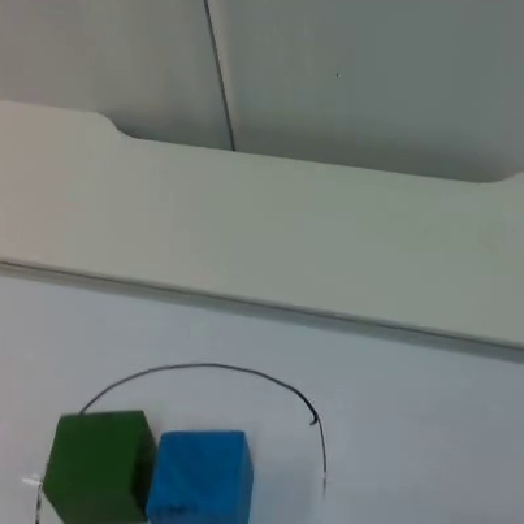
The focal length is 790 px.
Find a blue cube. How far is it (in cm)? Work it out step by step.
Position in the image: (199, 475)
Edges: (154, 477), (252, 477)
Span in pixels = 252 - 154 = 98 px
Physical span ≈ 5.8 cm
Depth = focal length × physical span / span in pixels = 790 × 5.8 / 98 = 46.8 cm
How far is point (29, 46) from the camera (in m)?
0.738
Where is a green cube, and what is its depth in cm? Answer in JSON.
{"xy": [103, 466], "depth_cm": 44.7}
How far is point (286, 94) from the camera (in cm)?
71.1
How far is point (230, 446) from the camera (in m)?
0.452
